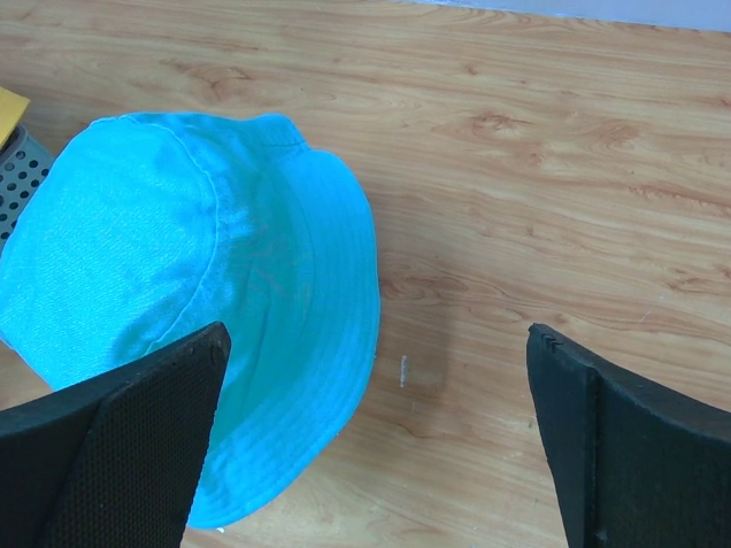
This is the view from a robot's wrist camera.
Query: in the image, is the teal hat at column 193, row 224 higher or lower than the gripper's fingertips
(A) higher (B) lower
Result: A
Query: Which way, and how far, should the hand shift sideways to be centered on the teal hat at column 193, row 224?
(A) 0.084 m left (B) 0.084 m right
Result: A
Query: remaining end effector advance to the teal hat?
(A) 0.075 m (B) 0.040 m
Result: A
